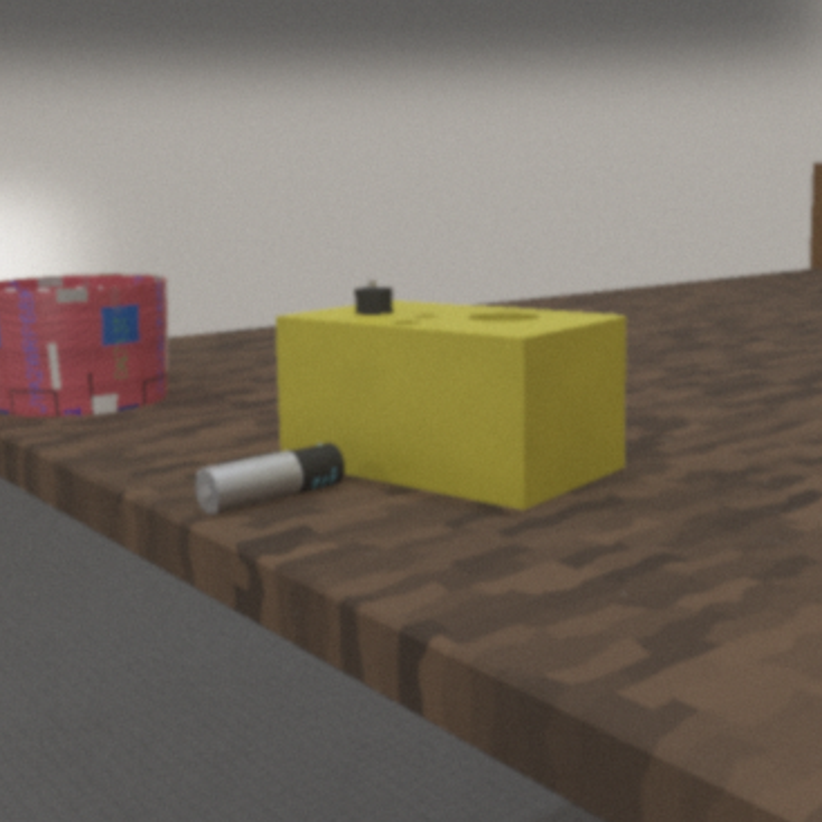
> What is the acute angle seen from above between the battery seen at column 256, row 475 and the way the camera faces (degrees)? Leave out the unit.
50
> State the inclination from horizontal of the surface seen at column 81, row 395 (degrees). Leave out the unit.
86
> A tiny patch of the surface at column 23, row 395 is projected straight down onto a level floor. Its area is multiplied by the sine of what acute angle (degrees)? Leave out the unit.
4
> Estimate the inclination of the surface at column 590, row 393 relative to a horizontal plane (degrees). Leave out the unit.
90
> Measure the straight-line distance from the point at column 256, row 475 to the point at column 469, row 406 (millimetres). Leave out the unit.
102
